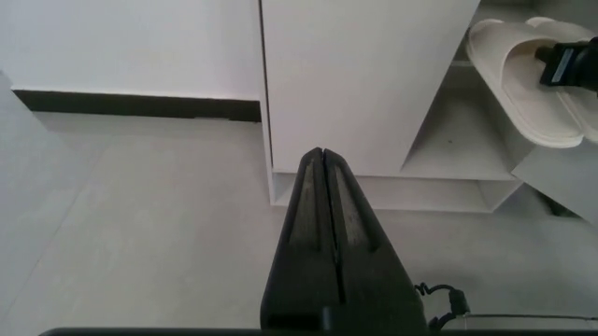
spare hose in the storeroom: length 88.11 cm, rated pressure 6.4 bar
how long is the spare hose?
The spare hose is 88.11 cm long.
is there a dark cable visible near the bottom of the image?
Yes, a dark cable shows near the bottom, to the right of the gripper.
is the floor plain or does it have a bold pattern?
The floor is plain light grey with no bold pattern.
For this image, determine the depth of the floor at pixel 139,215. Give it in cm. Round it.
approximately 58 cm
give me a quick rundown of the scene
A dark gripper points up the middle of the frame over a light grey floor. Behind it are white cabinet panels, with an open white compartment to the right. A pale rounded object with a black part is at the upper right.
